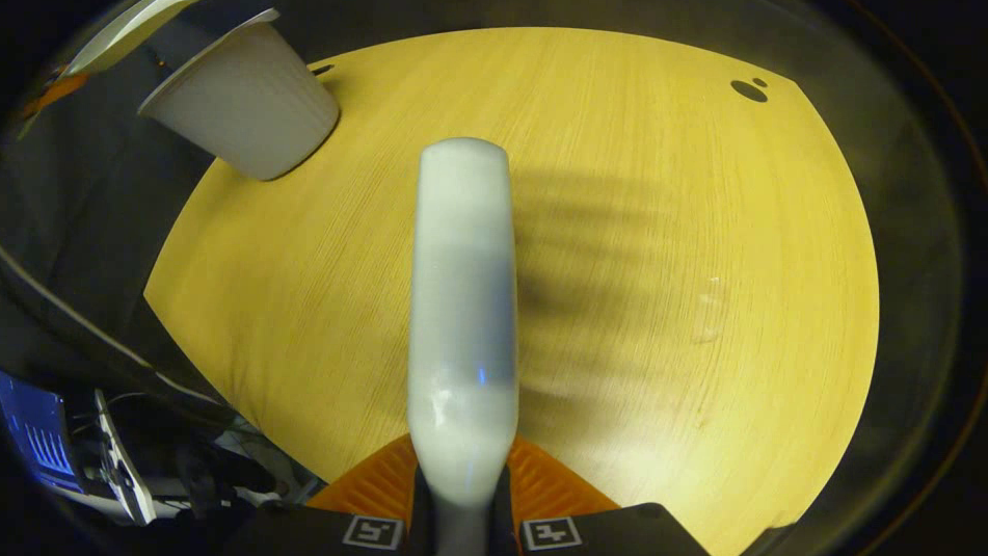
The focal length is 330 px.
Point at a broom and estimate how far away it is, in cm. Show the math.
Pixel: (461, 307)
Edges: (407, 399), (517, 399)
Size in pixels = 517 - 407 = 110 px
True size: about 3.5 cm
Distance = focal length * true size / size in pixels = 330 * 3.5 / 110 = 10.5 cm
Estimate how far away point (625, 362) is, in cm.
20.3
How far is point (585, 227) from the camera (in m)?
0.241
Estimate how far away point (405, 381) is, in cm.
25.0
